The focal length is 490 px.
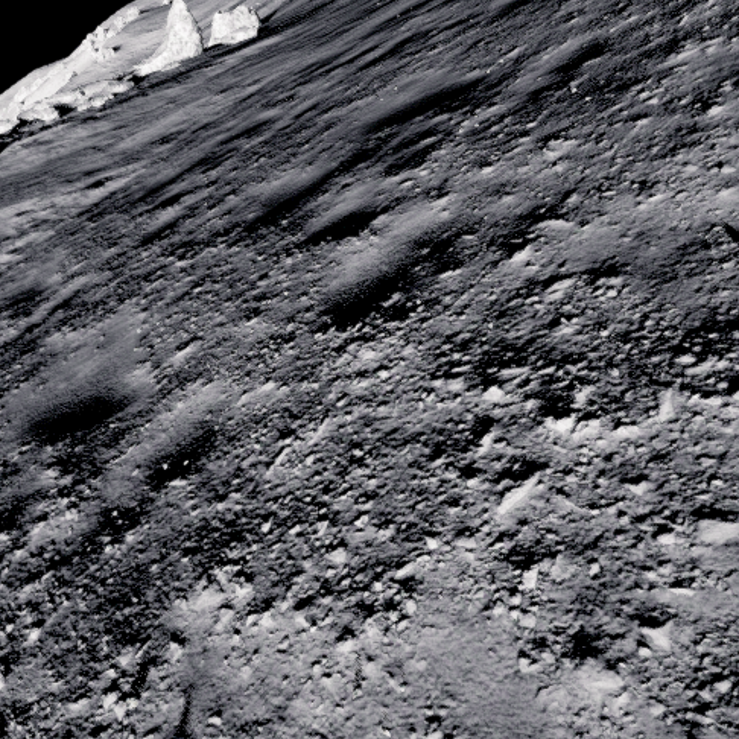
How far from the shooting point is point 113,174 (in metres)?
9.41

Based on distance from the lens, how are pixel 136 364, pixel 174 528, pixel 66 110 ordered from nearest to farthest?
pixel 174 528 < pixel 136 364 < pixel 66 110

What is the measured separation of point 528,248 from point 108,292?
4469 mm

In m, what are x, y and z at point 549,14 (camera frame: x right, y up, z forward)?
(1.84, 3.65, 4.80)

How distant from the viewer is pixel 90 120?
52.4 feet

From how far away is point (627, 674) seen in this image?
1.29 metres

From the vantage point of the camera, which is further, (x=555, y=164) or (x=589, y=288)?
(x=555, y=164)

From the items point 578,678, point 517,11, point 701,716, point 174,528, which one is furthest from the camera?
point 517,11

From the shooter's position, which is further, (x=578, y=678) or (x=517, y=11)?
(x=517, y=11)

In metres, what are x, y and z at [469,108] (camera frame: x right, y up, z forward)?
(0.85, 2.26, 4.07)

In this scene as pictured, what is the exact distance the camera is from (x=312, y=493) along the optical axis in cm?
209

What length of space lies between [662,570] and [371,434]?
112 centimetres

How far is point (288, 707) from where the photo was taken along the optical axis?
159 centimetres

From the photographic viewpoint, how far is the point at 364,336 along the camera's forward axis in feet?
8.58

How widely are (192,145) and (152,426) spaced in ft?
25.1

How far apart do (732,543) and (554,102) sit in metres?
3.19

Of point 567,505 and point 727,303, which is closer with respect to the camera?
point 567,505

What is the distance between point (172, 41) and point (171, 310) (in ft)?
71.7

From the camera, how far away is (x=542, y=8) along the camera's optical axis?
5.05 metres

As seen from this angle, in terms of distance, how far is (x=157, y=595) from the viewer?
2.10 metres

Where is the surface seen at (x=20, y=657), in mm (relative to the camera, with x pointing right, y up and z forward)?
(-1562, -1275, 2217)

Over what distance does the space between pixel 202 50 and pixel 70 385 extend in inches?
887

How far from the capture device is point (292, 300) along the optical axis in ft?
10.5
